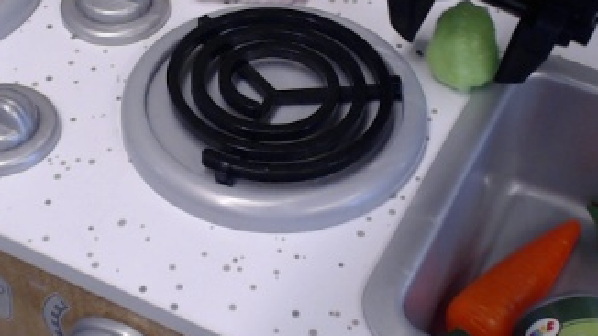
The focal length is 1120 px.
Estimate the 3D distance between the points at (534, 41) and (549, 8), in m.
0.01
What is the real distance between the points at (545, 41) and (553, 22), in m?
0.009
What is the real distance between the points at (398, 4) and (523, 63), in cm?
5.9
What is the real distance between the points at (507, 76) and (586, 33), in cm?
4.6
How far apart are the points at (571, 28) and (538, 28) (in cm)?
1.5
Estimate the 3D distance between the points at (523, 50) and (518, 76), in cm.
2.1
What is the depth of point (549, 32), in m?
0.45
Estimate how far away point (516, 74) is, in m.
0.49
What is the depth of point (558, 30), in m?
0.45
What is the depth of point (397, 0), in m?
0.49
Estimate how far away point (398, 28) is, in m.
0.51
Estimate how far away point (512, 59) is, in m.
0.48
